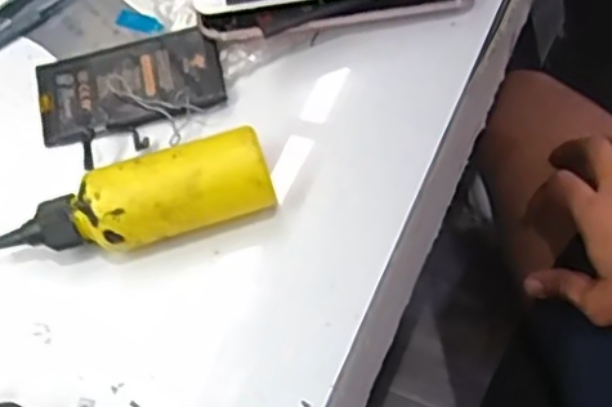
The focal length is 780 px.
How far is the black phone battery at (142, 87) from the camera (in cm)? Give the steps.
Opposite edges: (40, 110), (221, 63)
Physical size: about 8.9 cm
Apparent size = sqrt((221 - 40)^2 + (110 - 63)^2) = 187 px
Depth = focal length * physical size / apparent size = 780 * 8.9 / 187 = 37.1 cm
